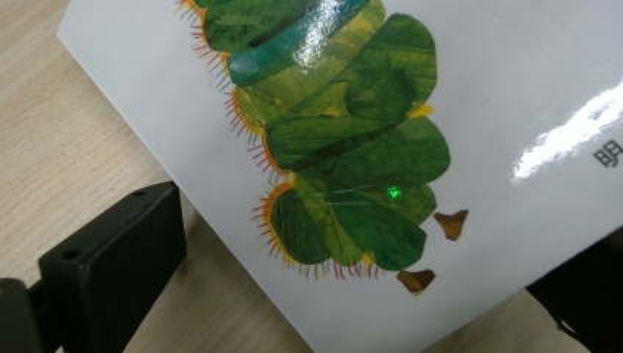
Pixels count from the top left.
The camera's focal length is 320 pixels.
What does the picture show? A glossy white book with a green caterpillar illustration lies on a light wooden surface, with a black gripper part at the left.
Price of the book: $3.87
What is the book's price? $3.87
How far is the surface at (517,333) to the glossy cover at pixel (353,147)? Measure in centimeters. 8.3
In the actual world, the surface at (224,187) is how far from the surface at (337,108)? Measure in centimeters. 3.1
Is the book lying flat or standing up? The book is lying flat.
